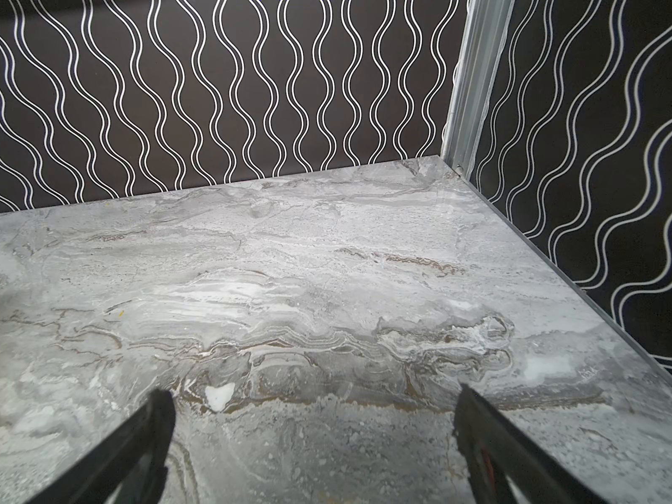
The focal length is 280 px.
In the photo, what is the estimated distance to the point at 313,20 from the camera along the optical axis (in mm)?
361

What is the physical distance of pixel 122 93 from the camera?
1.221ft

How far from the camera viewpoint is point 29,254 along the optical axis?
0.319 meters

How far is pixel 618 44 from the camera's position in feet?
0.829

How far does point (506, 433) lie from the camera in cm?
7.6

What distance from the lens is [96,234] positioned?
34.3 centimetres

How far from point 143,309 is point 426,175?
0.382 metres

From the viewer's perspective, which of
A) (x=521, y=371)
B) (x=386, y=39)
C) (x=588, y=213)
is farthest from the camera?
(x=386, y=39)

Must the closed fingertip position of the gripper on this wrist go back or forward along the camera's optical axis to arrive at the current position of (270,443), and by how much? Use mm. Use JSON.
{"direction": "forward", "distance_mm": 83}

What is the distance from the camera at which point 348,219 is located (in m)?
0.345

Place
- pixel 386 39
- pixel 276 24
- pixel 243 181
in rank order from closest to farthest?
pixel 276 24, pixel 386 39, pixel 243 181

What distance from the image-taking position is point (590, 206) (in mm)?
299

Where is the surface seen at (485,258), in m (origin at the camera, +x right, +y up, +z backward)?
(0.146, -0.005, -0.287)

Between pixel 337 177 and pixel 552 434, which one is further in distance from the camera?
pixel 337 177

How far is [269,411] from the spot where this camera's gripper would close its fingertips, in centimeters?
11.7

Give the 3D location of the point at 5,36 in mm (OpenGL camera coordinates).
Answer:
(-413, 253, -318)

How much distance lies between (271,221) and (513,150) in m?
0.334

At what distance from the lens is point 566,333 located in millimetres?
227

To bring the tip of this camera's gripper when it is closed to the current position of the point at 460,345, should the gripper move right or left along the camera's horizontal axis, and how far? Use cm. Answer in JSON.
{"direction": "right", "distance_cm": 10.2}

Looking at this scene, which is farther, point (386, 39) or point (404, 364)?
point (386, 39)

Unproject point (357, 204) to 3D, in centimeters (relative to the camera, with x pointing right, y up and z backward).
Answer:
(2.7, 5.8, -36.8)

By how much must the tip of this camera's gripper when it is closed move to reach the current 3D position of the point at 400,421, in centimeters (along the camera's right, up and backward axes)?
(4.8, -5.4, -9.1)

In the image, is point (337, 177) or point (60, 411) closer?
point (60, 411)

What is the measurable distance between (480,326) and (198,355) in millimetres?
227

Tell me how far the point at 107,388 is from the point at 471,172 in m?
0.540

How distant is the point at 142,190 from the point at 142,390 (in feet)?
1.201

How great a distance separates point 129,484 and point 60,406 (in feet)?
0.631
